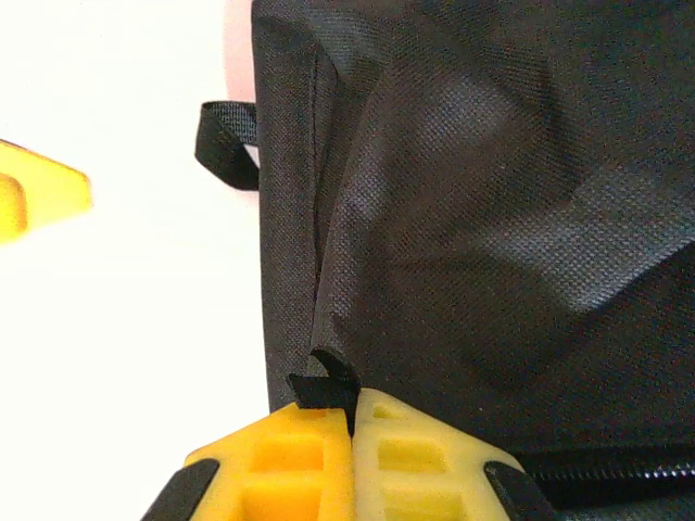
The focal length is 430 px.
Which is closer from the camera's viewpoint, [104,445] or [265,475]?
[265,475]

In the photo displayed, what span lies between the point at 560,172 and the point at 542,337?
46 millimetres

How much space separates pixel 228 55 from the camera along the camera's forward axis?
27.3cm

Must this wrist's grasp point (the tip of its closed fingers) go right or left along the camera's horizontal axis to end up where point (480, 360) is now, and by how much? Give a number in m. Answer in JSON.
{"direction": "right", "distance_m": 0.038}

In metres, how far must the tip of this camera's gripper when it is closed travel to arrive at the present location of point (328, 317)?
0.049

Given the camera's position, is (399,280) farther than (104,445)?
No

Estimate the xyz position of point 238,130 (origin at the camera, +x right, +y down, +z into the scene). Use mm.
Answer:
(-59, -72, 238)

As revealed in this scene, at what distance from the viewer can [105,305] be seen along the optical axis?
277 mm

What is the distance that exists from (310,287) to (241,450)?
0.301 ft

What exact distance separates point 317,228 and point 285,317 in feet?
0.118

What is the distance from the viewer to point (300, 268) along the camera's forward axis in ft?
0.521

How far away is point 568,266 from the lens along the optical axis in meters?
0.112

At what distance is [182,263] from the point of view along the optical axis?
26.3 centimetres

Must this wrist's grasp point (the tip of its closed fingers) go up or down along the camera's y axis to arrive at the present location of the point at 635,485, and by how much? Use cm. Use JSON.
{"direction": "down", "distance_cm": 2.5}

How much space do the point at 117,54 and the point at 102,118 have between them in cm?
4.9

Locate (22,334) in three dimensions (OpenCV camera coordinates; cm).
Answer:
(-22.7, 5.4, 29.7)

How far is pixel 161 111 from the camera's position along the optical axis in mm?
284

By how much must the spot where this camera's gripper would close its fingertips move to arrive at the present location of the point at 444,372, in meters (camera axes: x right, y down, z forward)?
(0.029, 0.000, 0.034)

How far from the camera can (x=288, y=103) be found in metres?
0.168

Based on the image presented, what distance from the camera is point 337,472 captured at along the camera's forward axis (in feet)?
0.198

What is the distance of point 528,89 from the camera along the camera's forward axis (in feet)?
0.412

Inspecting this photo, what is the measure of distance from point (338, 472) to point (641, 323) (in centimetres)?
9.6

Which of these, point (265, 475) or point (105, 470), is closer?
point (265, 475)

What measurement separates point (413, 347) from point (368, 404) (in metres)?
0.051

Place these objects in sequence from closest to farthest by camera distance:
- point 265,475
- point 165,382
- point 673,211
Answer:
point 265,475 → point 673,211 → point 165,382

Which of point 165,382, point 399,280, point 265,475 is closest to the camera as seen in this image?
point 265,475

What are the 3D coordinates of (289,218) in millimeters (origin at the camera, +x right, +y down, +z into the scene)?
(-21, -15, 163)
